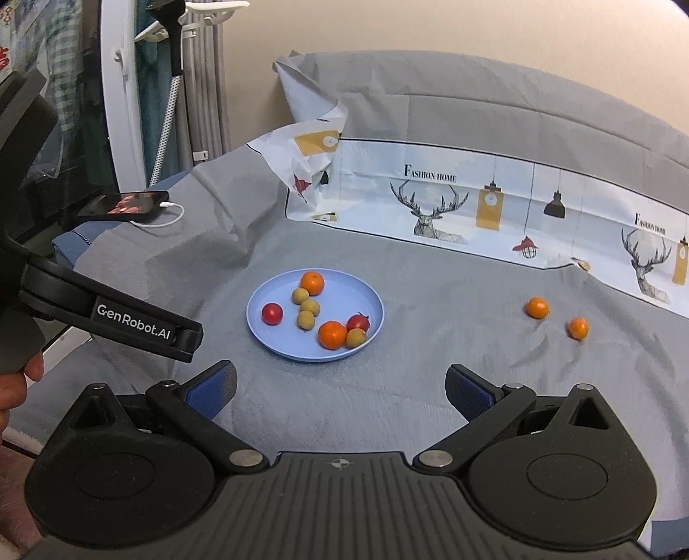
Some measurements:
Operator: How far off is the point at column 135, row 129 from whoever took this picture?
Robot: 86.3 centimetres.
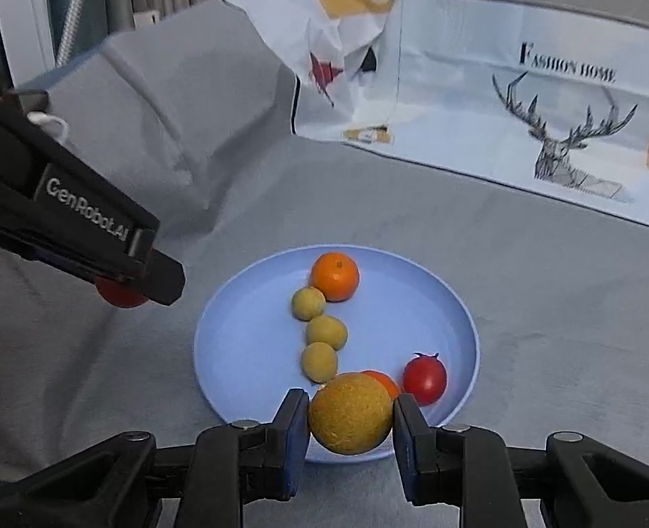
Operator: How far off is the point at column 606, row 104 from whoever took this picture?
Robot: 54.6 centimetres.
